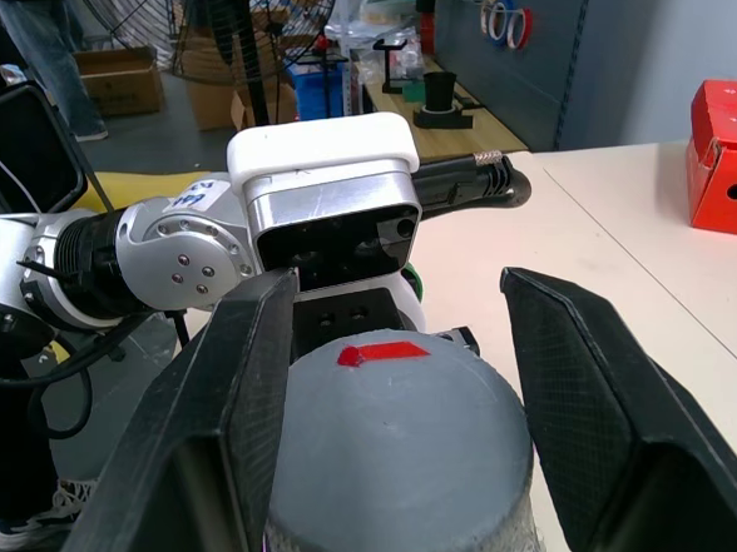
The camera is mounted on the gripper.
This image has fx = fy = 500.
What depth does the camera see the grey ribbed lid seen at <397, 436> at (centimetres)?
8.3

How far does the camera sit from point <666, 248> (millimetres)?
463

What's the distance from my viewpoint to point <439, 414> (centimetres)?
8.6

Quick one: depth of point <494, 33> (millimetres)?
1184

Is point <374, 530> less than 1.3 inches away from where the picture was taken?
Nope.

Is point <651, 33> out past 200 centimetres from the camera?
Nope.

